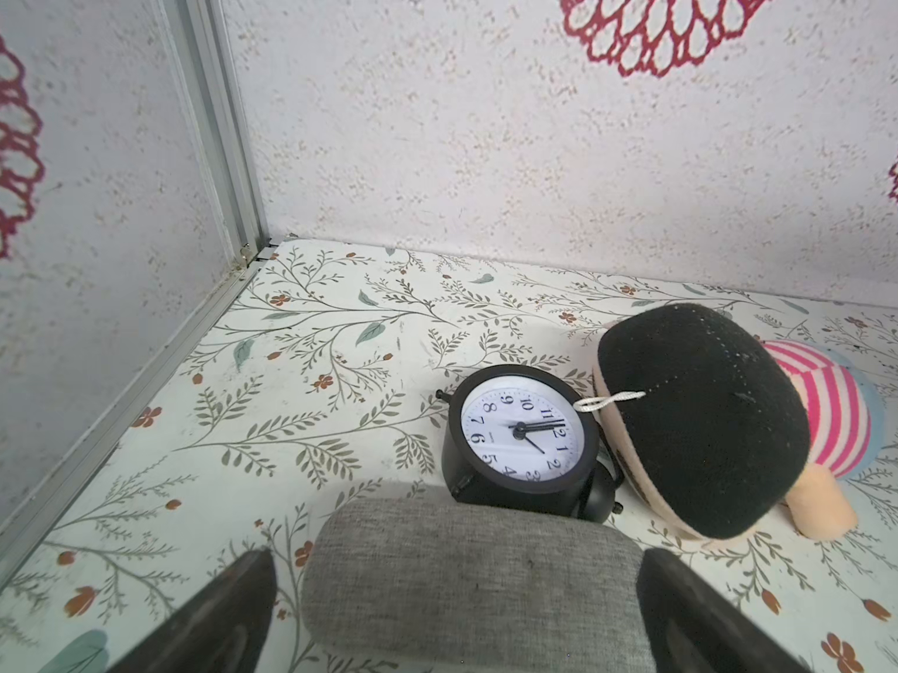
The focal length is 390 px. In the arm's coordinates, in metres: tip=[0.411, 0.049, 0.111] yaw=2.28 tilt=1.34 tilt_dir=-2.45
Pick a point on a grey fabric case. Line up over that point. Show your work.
Grey fabric case: pixel (500, 590)
Spot straight below the gripper: (452, 669)
Offset right in the image ≈ 0.019 m
Offset up in the image ≈ 0.023 m
Image right, in the arm's axes = (cos(yaw), sin(yaw)) = (cos(2.28), sin(2.28)) = (-0.651, 0.759)
Image up, in the arm's axes = (-sin(yaw), cos(yaw)) = (-0.759, -0.651)
Move = offset right · image right + offset up · image up = 0.019 · (-0.651, 0.759) + 0.023 · (-0.759, -0.651) = (-0.030, -0.001) m
Target = tip + move = (0.411, 0.049) + (-0.030, -0.001) = (0.381, 0.048) m
Distance to move = √((-0.030)² + (-0.001)²) = 0.030 m
Lined up before the move (within 0.02 m)? 0.030 ≥ 0.02, so no
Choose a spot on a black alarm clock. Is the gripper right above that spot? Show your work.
Black alarm clock: pixel (519, 442)
Spot straight below the gripper: (452, 669)
Offset right in the image ≈ 0.034 m
Offset up in the image ≈ 0.093 m
Image right, in the arm's axes = (cos(yaw), sin(yaw)) = (cos(2.28), sin(2.28)) = (-0.651, 0.759)
Image up, in the arm's axes = (-sin(yaw), cos(yaw)) = (-0.759, -0.651)
Move = offset right · image right + offset up · image up = 0.034 · (-0.651, 0.759) + 0.093 · (-0.759, -0.651) = (-0.093, -0.035) m
Target = tip + move = (0.411, 0.049) + (-0.093, -0.035) = (0.318, 0.014) m
Distance to move = √((-0.093)² + (-0.035)²) = 0.099 m
Lined up (within 0.02 m)? 0.099 ≥ 0.02, so no
